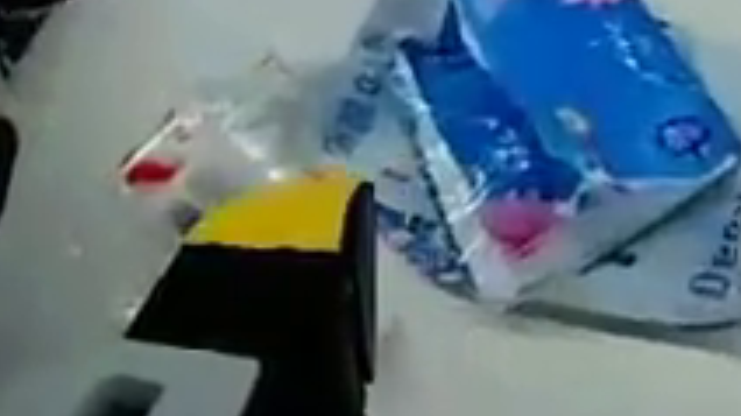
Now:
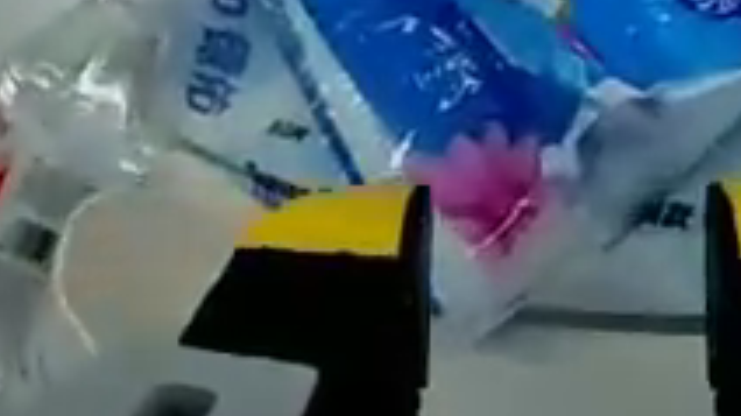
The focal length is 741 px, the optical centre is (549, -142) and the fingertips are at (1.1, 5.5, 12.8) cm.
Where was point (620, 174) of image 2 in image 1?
[597, 228]
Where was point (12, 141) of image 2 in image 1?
[188, 148]
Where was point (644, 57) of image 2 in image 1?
[627, 164]
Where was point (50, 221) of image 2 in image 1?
[202, 206]
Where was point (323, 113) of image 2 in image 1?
[425, 168]
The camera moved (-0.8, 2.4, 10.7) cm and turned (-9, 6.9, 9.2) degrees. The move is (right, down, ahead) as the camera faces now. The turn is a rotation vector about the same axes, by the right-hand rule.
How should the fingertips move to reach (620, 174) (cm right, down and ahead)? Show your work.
Same point in image 1: (597, 228)
Lens distortion: too large to triangulate
Estimated depth ≈ 12.0 cm
Right of the camera ≈ 1.2 cm
Down from the camera ≈ 5.5 cm
From the fingertips = (right, down, depth) - fingertips = (1.2, 5.5, 12.0) - (1.1, 5.5, 12.8) = (0.1, 0.0, -0.8) cm
Is that point where the fingertips would close? yes
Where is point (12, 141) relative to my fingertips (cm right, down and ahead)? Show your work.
Same point in image 1: (188, 148)
Lens distortion: too large to triangulate
Estimated depth ≈ 16.5 cm
Right of the camera ≈ -16.0 cm
Down from the camera ≈ 8.4 cm
From the fingertips = (right, down, depth) - fingertips = (-16.0, 8.4, 16.5) - (1.1, 5.5, 12.8) = (-17.1, 2.9, 3.7) cm
Is that point where the fingertips would close? no
